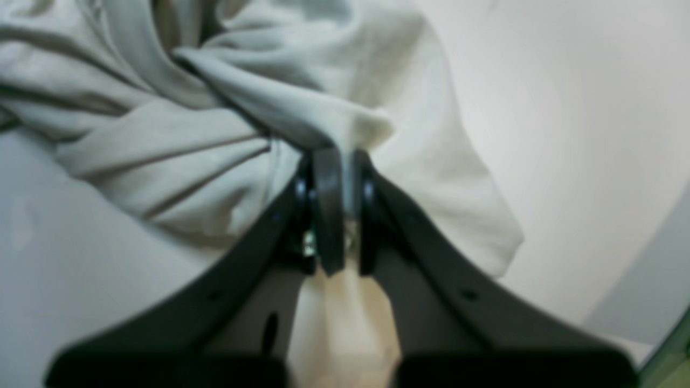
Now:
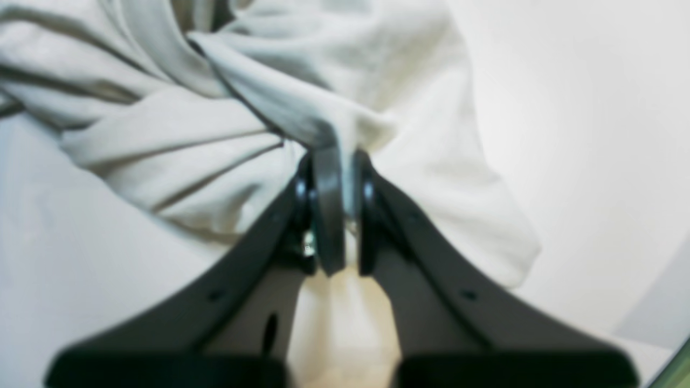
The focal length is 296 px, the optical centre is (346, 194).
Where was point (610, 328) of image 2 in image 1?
[592, 325]
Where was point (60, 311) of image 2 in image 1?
[54, 316]
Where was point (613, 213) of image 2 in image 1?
[589, 213]
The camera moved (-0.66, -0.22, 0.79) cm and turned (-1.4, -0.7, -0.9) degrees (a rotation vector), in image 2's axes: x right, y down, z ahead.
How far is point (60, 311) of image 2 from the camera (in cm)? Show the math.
Match in image 1: (54, 316)
Lens distortion: small
Corrected for the turn = (54, 316) rotated by (1.4, 0.7, 0.9) degrees = (62, 302)
Parallax in y = 302 - 311 = -9 px, too small to triangulate
Depth by eye ~ 15.9 cm
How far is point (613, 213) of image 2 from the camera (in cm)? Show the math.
Match in image 1: (589, 213)
Lens distortion: small
Corrected for the turn = (589, 213) rotated by (1.4, 0.7, 0.9) degrees = (594, 210)
Parallax in x = 594 - 613 = -19 px
Pixels from centre = 594 - 346 = 248 px
Depth = (focal length * move right - pixels from centre * move ahead) / parallax = (296 * (-0.66) - 248 * 0.79) / (-19) = (-195.36 - 195.92) / (-19) = -391.28 / (-19) = 20.6 cm
